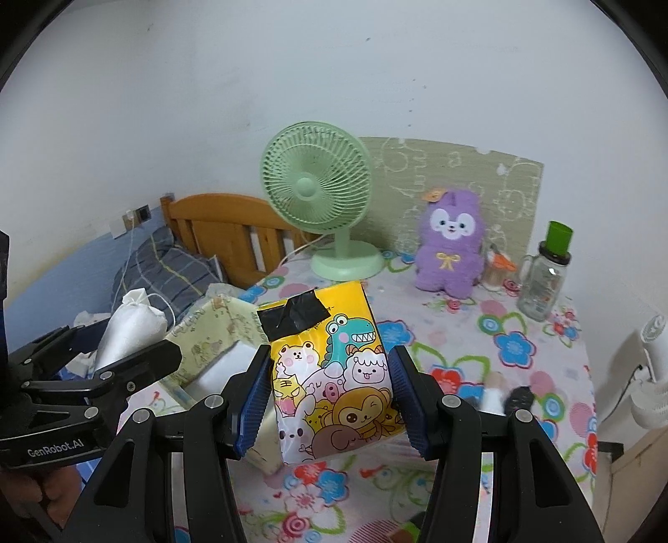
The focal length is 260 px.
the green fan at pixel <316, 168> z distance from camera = 38.4 centimeters
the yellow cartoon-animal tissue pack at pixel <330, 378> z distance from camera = 9.8 centimeters
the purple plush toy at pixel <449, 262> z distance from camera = 44.6 centimeters
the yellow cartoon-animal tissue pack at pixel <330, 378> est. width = 4.8 centimeters
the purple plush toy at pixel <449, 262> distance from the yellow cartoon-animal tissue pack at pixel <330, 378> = 41.9 centimeters
